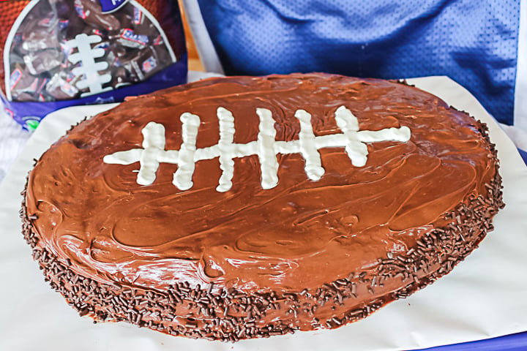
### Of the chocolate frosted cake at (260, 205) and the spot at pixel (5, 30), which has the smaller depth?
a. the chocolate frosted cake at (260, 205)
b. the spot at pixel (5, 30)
a

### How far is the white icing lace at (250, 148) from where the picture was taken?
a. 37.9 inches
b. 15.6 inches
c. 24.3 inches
c

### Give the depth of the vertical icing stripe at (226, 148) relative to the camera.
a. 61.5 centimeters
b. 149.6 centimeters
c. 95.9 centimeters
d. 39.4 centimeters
a

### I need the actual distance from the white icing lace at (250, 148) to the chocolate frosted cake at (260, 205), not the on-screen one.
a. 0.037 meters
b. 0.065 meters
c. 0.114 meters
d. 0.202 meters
b

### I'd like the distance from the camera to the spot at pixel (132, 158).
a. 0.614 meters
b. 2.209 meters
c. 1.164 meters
a

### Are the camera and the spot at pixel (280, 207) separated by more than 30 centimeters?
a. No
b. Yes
b

